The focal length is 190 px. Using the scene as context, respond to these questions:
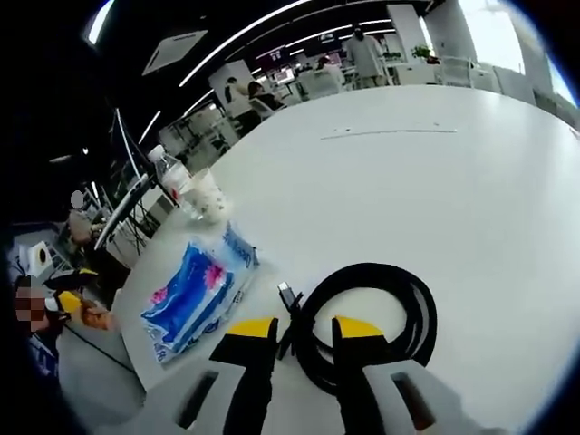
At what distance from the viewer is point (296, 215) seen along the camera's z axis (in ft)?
0.798

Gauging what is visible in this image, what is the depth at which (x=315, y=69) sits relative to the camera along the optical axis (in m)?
1.933

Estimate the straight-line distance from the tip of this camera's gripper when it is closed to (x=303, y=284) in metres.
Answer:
0.045

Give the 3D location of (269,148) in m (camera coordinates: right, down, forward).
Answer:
(-0.080, -0.213, 0.483)

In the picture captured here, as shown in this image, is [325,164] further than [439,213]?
Yes

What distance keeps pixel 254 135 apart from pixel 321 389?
79.5cm

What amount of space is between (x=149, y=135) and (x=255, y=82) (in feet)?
11.905

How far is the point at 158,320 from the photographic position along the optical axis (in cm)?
16.5

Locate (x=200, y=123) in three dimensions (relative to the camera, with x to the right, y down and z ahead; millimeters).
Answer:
(-2528, -2654, 3926)

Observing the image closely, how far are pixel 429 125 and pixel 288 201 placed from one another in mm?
323

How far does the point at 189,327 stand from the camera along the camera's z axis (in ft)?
0.537

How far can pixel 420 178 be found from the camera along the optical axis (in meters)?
0.200

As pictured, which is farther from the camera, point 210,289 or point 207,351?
point 210,289

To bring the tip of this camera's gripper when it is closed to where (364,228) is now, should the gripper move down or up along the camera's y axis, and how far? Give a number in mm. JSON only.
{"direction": "up", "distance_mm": 53}

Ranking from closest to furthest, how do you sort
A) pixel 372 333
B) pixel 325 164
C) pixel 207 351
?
pixel 372 333 → pixel 207 351 → pixel 325 164

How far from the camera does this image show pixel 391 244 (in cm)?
16.2

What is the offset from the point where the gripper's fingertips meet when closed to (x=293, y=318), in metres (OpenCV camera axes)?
(-0.016, 0.015, 0.008)

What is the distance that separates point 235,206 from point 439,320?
0.333 m

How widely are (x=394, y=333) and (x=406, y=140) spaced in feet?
0.991

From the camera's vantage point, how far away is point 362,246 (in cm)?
17.4

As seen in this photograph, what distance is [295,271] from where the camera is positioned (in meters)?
0.186

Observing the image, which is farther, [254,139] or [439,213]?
[254,139]

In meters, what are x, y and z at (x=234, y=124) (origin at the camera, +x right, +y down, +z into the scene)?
(-1.252, -1.975, 3.166)

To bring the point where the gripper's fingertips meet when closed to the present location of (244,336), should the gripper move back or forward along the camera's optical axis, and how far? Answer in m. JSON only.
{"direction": "back", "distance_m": 0.050}

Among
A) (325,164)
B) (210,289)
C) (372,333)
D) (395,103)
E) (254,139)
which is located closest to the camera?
(372,333)

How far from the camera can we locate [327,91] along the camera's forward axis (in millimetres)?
2058

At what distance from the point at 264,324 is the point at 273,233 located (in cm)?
15.2
